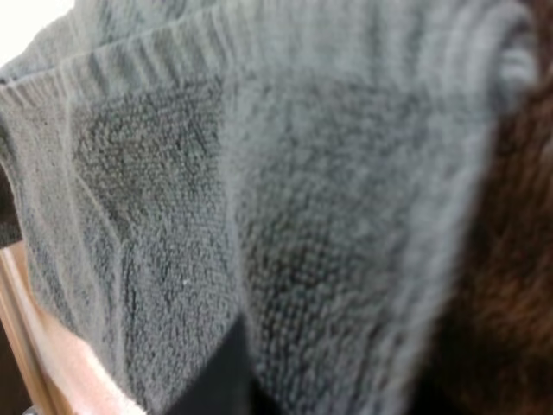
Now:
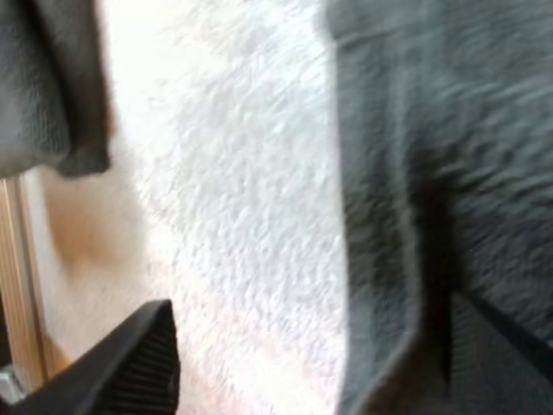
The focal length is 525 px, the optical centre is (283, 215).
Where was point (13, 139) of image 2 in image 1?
out of view
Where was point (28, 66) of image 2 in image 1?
out of view
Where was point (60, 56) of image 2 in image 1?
out of view
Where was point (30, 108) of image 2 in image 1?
out of view
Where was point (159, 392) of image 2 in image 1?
on the gripper
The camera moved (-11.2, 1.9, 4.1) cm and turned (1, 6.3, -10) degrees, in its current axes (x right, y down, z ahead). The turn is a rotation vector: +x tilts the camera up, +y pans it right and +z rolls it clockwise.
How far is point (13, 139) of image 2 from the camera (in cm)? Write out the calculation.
Same point in image 1: out of view, so can't triangulate
Estimated depth ~ 26.6 cm
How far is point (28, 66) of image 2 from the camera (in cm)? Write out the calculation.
Same point in image 1: out of view, so can't triangulate
Estimated depth ~ 25.8 cm
